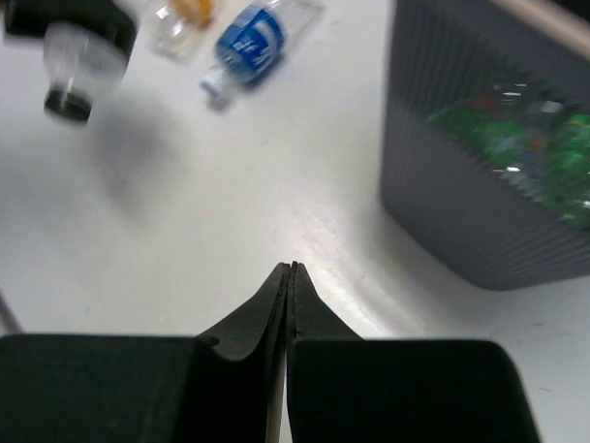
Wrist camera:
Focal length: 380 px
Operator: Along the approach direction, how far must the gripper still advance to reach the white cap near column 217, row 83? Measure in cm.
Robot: 33.3
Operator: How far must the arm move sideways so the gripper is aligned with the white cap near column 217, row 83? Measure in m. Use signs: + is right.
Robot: -0.102
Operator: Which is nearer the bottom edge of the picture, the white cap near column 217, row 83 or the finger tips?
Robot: the finger tips
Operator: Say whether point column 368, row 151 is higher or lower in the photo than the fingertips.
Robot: higher
